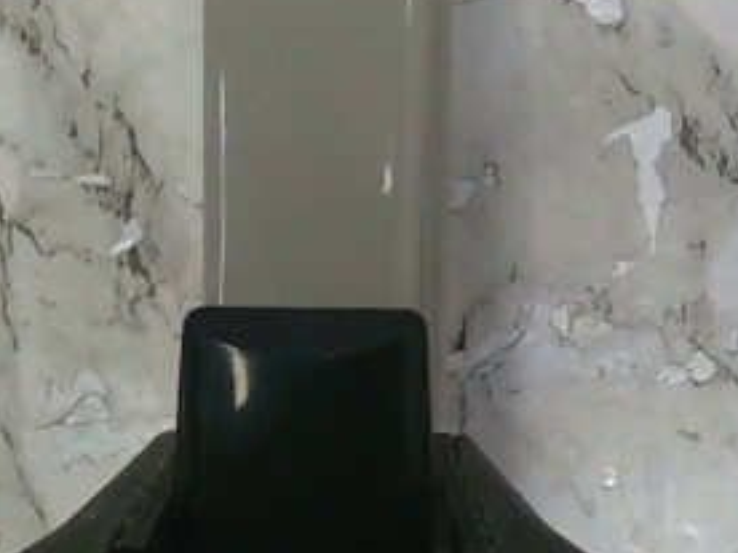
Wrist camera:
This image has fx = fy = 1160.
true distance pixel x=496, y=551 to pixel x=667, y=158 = 0.08 metres
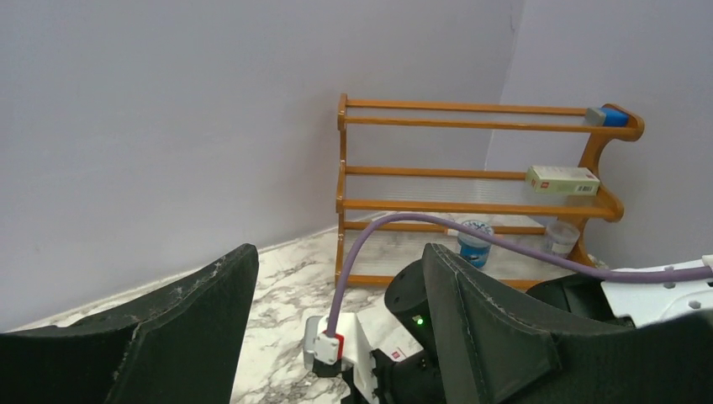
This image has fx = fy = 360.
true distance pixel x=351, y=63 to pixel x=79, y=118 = 0.43 metres
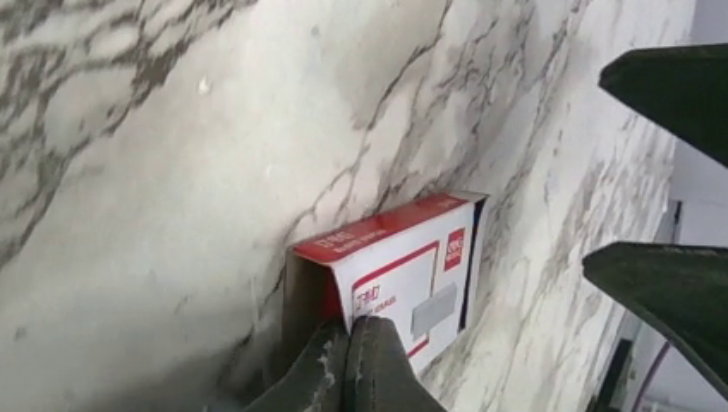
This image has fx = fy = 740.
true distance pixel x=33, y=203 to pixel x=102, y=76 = 0.02 metres
